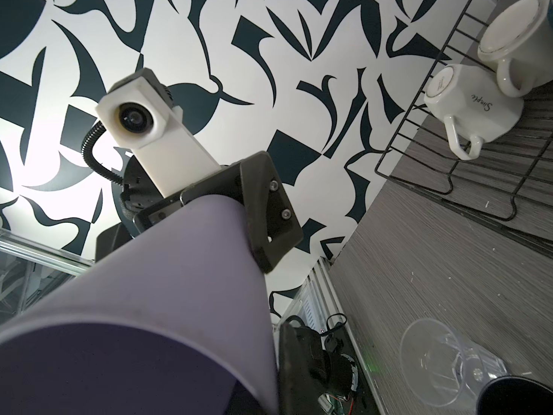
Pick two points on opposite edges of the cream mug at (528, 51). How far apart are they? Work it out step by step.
True size ≈ 10.4 cm
Opposite edges: (505, 9), (545, 83)
Apparent size = sqrt((545 - 505)^2 + (83 - 9)^2) = 84 px
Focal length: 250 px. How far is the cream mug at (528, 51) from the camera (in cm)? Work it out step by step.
Distance = focal length * true size / apparent size = 250 * 10.4 / 84 = 31.0 cm
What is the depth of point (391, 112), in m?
0.62
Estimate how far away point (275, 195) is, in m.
0.17
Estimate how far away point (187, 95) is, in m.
0.57
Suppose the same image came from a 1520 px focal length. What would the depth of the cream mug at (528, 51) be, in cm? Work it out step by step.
Distance = focal length * true size / apparent size = 1520 * 10.4 / 84 = 188.2 cm
